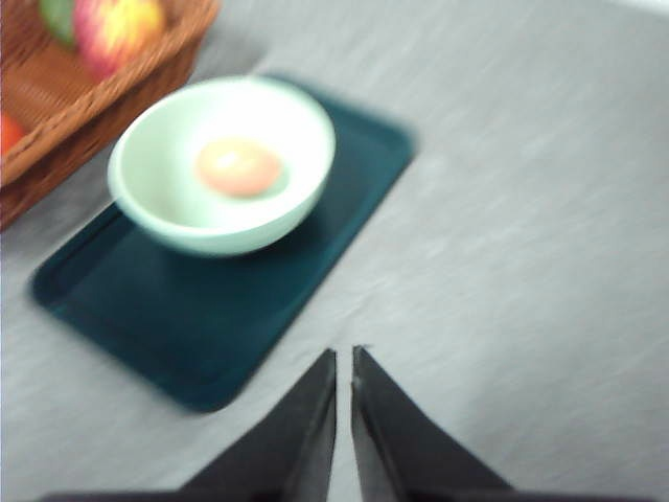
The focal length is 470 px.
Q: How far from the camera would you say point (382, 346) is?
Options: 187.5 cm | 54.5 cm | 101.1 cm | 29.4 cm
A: 29.4 cm
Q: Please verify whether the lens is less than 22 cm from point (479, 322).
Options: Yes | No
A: No
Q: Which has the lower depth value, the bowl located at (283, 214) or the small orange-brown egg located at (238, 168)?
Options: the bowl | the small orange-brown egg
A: the bowl
